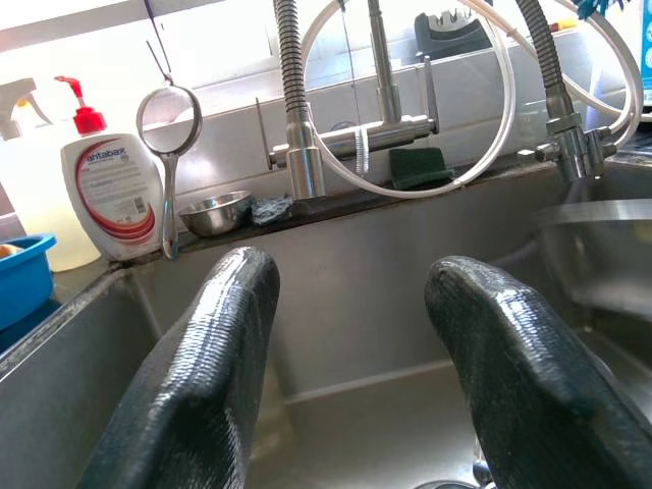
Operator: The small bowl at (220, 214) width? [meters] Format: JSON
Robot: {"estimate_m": 0.076}
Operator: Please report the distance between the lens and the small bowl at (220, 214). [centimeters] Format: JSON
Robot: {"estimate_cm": 44.1}
